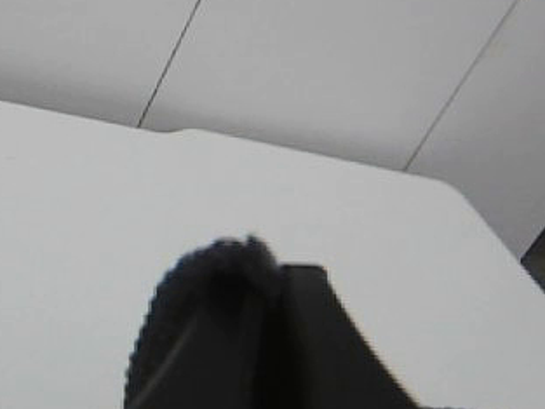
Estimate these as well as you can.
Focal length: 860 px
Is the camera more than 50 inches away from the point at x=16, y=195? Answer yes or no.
no

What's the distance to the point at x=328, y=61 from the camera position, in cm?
99 centimetres

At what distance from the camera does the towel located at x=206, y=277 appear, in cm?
12 centimetres

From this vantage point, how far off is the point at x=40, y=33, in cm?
82 centimetres

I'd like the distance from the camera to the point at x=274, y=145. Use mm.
1050 millimetres

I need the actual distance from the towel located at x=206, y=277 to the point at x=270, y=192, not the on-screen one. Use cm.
80 centimetres

